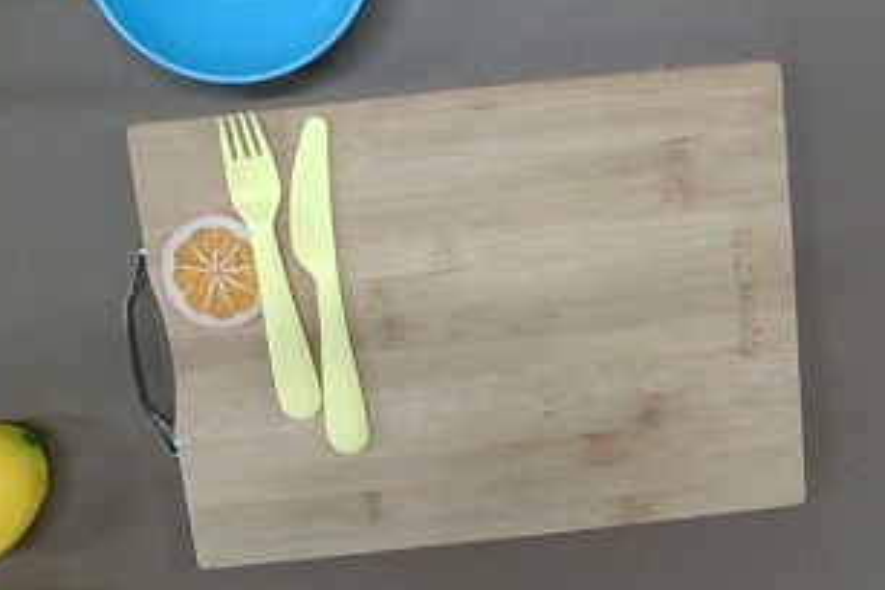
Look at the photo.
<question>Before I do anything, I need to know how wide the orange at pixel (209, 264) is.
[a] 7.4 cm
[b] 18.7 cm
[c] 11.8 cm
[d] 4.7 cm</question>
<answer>d</answer>
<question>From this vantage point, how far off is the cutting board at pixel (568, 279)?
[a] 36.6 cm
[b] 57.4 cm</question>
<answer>b</answer>
